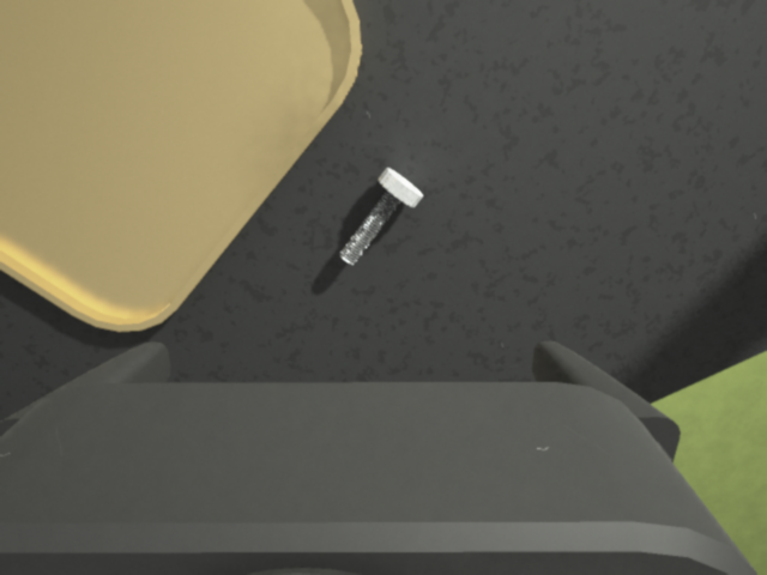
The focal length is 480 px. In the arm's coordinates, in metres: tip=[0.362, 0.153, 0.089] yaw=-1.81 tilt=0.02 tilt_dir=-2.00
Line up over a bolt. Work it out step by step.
Bolt: pixel (381, 212)
Where the gripper would land: (360, 236)
Error right in the image: about 0.011 m
Error up in the image: about 0.013 m
Image right, in the arm's axes = (cos(yaw), sin(yaw)) = (cos(-1.81), sin(-1.81)) = (-0.237, -0.972)
Image up, in the arm's axes = (-sin(yaw), cos(yaw)) = (0.972, -0.237)
Move = error right * image right + error up * image up = 0.011 * (-0.237, -0.972) + 0.013 * (0.972, -0.237) = (0.010, -0.014) m
New position = tip + move = (0.362, 0.153) + (0.010, -0.014) = (0.372, 0.139) m
Length of the move = sqrt(0.010^2 + (-0.014)^2) = 0.017 m
Lined up before the move (within 0.02 m)? 0.017 < 0.02, so yes
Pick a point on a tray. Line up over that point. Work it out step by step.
Tray: pixel (153, 138)
Where the gripper would land: (360, 236)
Error right in the image: about -0.106 m
Error up in the image: about 0.049 m
Image right, in the arm's axes = (cos(yaw), sin(yaw)) = (cos(-1.81), sin(-1.81)) = (-0.237, -0.972)
Image up, in the arm's axes = (-sin(yaw), cos(yaw)) = (0.972, -0.237)
Move = error right * image right + error up * image up = -0.106 * (-0.237, -0.972) + 0.049 * (0.972, -0.237) = (0.073, 0.091) m
New position = tip + move = (0.362, 0.153) + (0.073, 0.091) = (0.435, 0.244) m
Length of the move = sqrt(0.073^2 + 0.091^2) = 0.117 m
Lined up before the move (within 0.02 m)? 0.117 >= 0.02, so no
